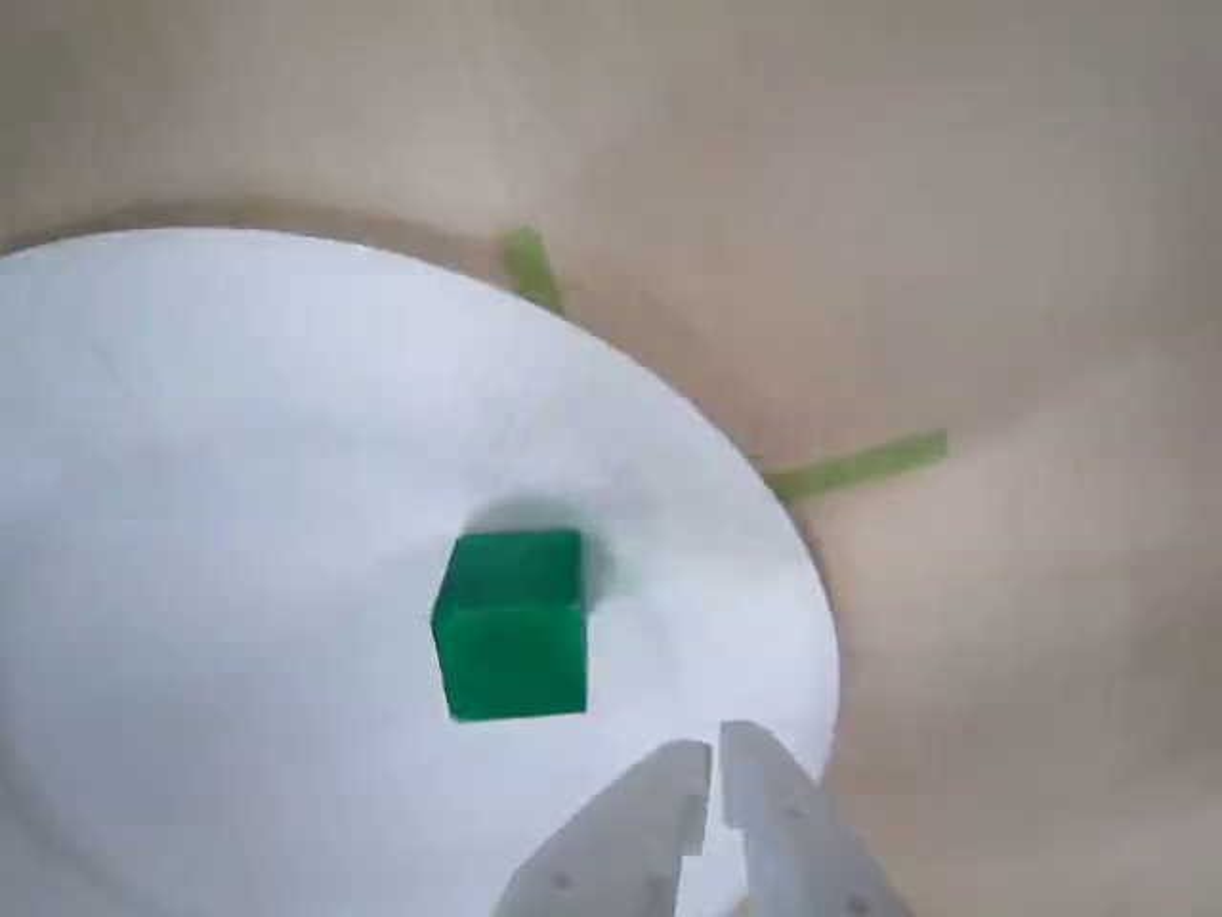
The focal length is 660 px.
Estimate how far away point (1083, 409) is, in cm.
10.6
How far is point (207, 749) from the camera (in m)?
0.118
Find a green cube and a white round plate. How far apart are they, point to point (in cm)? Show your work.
Green cube: pixel (510, 606), depth ≈ 8.7 cm
White round plate: pixel (260, 425), depth ≈ 9.1 cm
Difference in the image plane ≈ 4.2 cm
Depth difference = 9.1 - 8.7 = 0.4 cm
Distance = √(difference in the image plane² + depth difference²) = √(4.2² + 0.4²) = 4.2 cm
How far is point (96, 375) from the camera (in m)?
0.083
